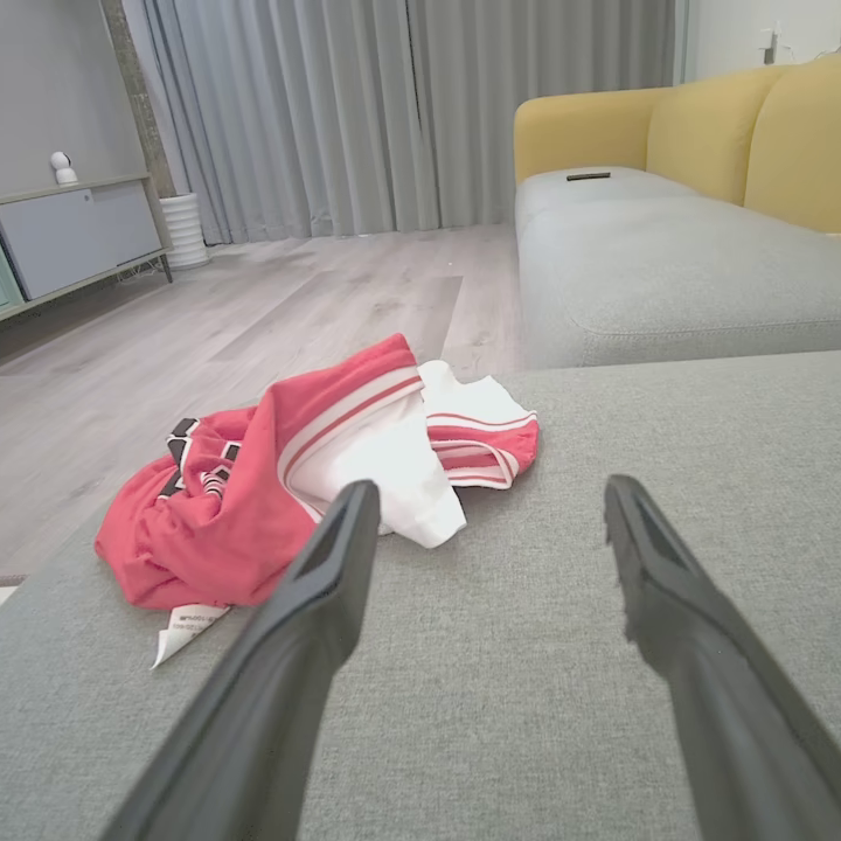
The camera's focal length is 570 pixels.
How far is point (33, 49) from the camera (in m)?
2.445
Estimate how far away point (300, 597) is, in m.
0.077
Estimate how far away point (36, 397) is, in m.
1.612
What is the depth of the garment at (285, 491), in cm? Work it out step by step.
Real size ≈ 27.7 cm
Edge pixels: (107, 563), (513, 401)
Apparent size = sqrt((513 - 107)^2 + (563 - 401)^2) = 437 px
Distance from the camera = focal length * real size / apparent size = 570 * 27.7 / 437 = 36.1 cm
